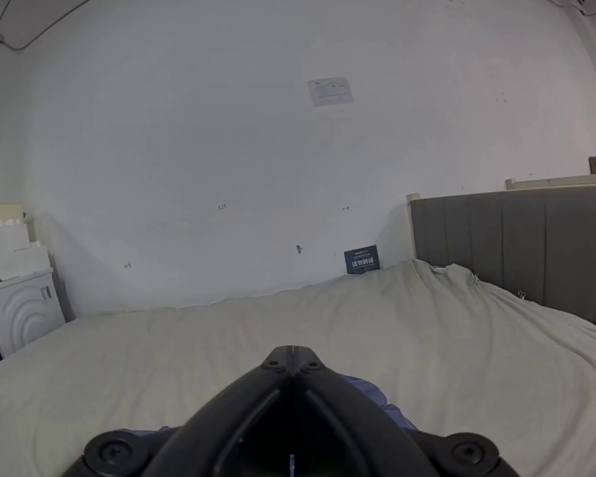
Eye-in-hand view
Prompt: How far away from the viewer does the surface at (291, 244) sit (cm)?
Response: Close to 127.0 cm.

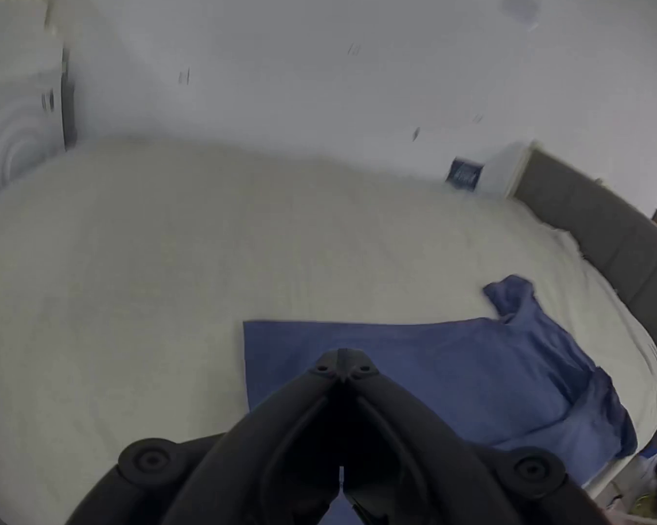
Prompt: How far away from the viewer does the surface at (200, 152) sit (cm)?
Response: Close to 89.0 cm.

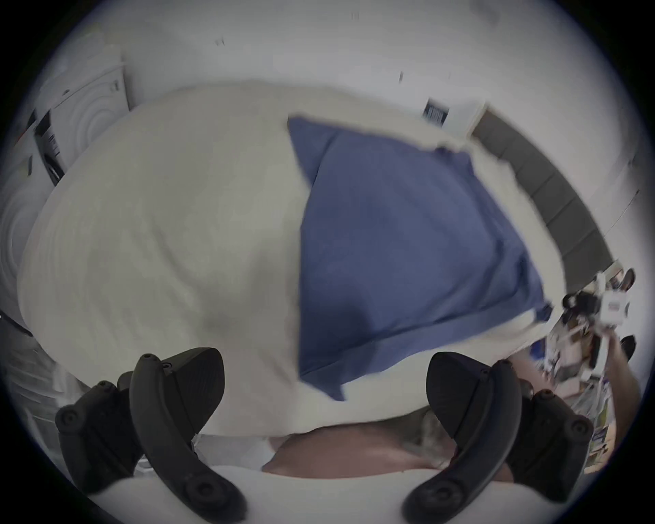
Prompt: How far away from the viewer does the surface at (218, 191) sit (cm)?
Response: Close to 22.7 cm.

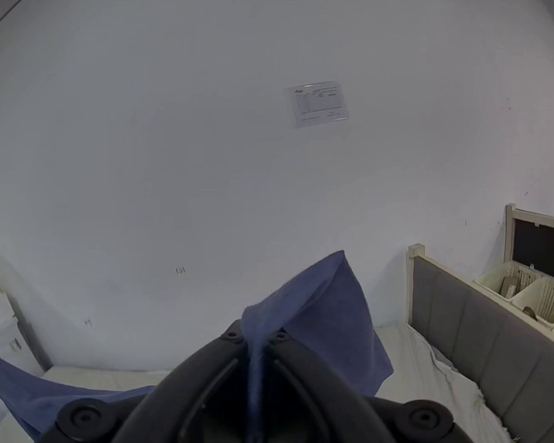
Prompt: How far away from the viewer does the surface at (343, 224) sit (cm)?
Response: Close to 91.1 cm.

